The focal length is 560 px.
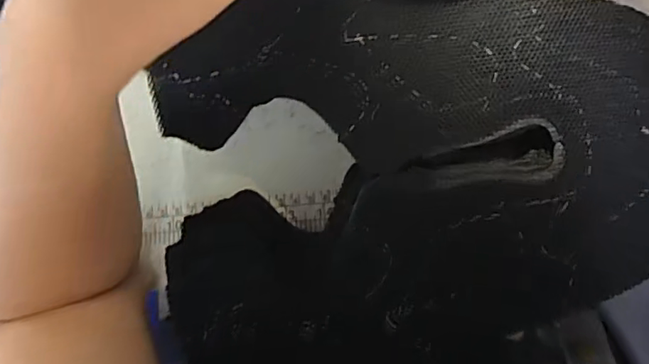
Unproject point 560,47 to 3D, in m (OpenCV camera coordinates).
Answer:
(0.120, -0.068, 0.265)

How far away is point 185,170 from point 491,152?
20.5 cm

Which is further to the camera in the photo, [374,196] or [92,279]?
[92,279]

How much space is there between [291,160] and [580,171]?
7.39 inches

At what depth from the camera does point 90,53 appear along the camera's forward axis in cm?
19.8

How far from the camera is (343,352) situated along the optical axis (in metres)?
0.293

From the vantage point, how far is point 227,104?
0.308 metres

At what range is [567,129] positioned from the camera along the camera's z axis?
269 mm

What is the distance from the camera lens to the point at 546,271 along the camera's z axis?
10.89 inches

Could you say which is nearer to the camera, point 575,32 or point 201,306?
point 575,32

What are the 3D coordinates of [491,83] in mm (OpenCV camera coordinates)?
(85, -50, 272)

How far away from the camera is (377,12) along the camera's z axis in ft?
0.912

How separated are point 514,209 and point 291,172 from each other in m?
0.159

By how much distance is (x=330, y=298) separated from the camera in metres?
0.299

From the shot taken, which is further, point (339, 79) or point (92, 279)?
point (92, 279)

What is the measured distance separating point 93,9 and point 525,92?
194mm

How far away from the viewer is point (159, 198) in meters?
0.395

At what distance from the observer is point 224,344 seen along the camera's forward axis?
1.017ft

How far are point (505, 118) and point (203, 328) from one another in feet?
0.626

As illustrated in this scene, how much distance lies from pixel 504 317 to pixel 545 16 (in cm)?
15.6

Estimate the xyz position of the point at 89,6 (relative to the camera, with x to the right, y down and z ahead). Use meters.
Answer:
(-0.076, -0.058, 0.191)
